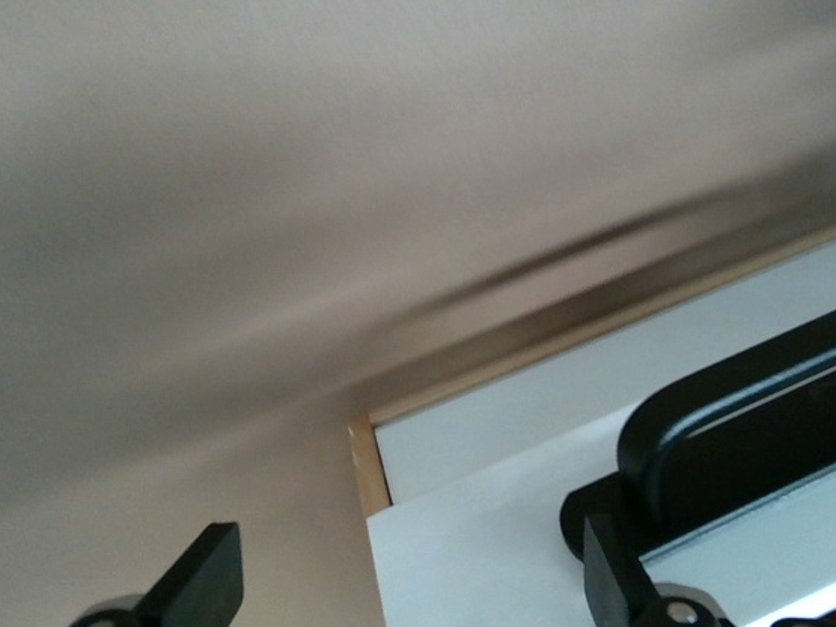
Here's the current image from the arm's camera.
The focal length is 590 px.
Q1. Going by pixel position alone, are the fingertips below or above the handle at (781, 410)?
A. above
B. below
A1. B

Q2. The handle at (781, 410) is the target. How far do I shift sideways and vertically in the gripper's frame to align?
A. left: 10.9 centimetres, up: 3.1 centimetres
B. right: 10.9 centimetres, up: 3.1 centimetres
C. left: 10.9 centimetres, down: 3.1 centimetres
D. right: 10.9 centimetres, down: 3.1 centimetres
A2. B

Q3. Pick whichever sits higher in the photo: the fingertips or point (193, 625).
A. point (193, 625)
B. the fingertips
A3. B

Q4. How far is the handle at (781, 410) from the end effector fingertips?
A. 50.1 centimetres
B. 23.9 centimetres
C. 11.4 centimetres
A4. C

